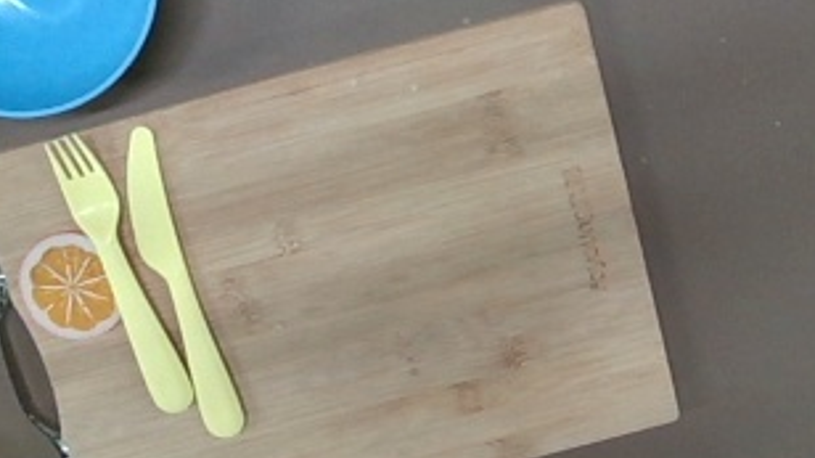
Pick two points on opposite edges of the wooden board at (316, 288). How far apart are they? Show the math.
Physical size ≈ 32.0 cm
Edge pixels: (43, 357), (631, 210)
Apparent size = √((631 - 43)² + (357 - 210)²) = 606 px
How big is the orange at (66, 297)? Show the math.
Physical size ≈ 5.5 cm
Edge pixels: (47, 240), (80, 338)
Apparent size = √((80 - 47)² + (338 - 240)²) = 103 px
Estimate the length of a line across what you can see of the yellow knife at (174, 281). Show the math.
Physical size ≈ 16.4 cm
Edge pixels: (129, 144), (226, 436)
Apparent size = √((226 - 129)² + (436 - 144)²) = 308 px
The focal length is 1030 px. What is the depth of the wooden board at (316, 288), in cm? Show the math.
Distance = focal length × physical size / apparent size = 1030 × 32.0 / 606 = 54.4 cm
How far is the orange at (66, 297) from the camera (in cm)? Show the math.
Distance = focal length × physical size / apparent size = 1030 × 5.5 / 103 = 55.0 cm
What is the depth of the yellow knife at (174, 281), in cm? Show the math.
Distance = focal length × physical size / apparent size = 1030 × 16.4 / 308 = 54.8 cm
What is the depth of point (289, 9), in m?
0.527
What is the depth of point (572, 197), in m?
0.535
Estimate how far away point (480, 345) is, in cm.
54.7
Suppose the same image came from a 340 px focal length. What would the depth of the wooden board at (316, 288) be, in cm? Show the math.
Distance = focal length × physical size / apparent size = 340 × 32.0 / 606 = 18.0 cm
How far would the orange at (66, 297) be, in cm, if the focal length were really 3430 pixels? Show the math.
Distance = focal length × physical size / apparent size = 3430 × 5.5 / 103 = 183.2 cm
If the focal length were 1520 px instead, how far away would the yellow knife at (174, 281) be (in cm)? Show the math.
Distance = focal length × physical size / apparent size = 1520 × 16.4 / 308 = 80.9 cm
